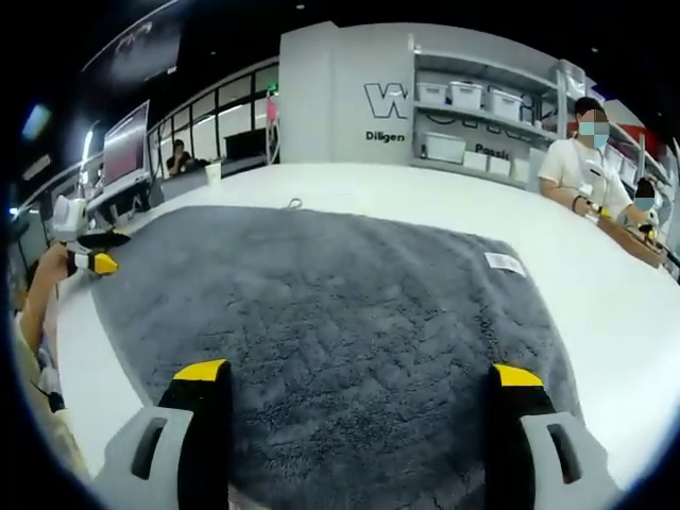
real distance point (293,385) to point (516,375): 0.12 m
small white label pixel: (504,262)
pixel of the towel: (340,320)
